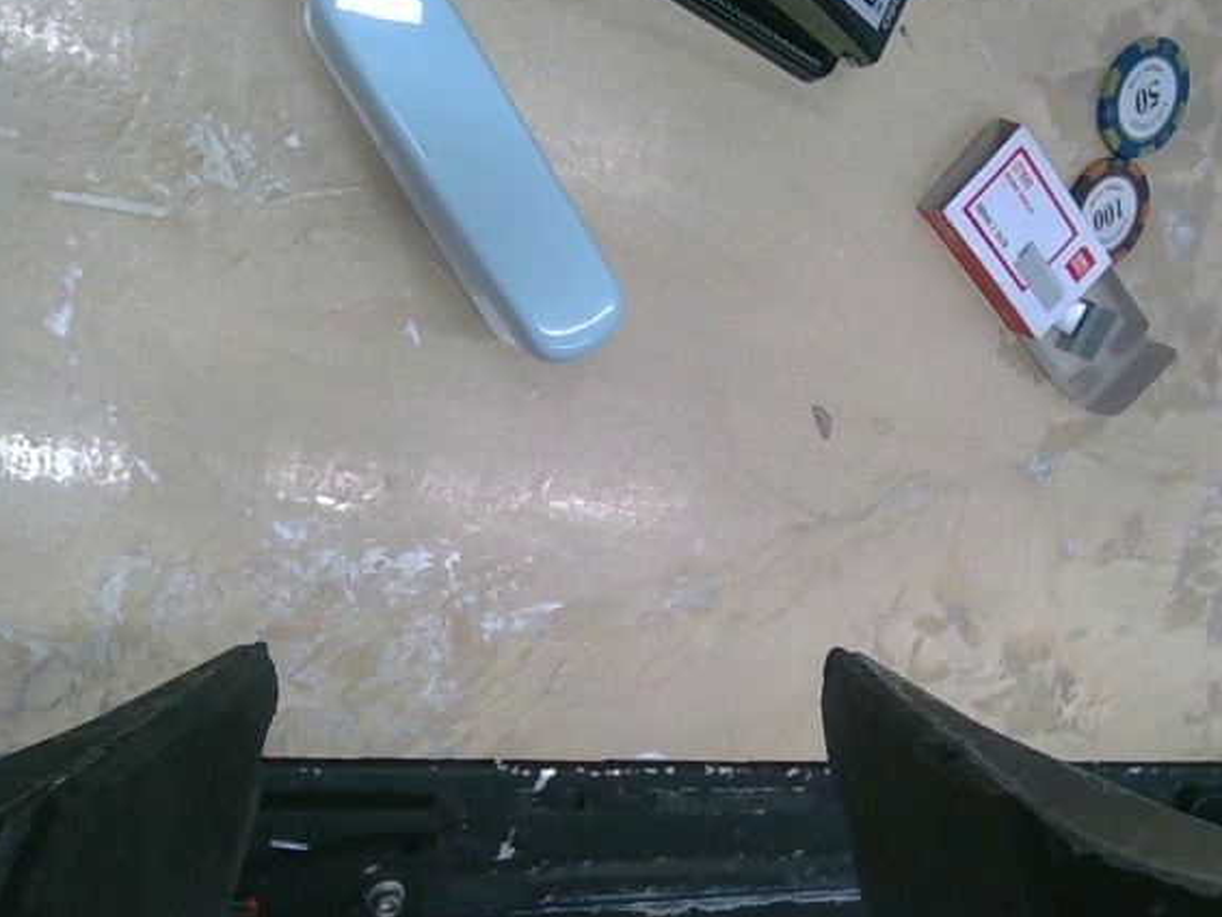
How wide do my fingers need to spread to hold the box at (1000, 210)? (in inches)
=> 1.6
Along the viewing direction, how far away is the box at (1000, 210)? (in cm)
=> 30.4
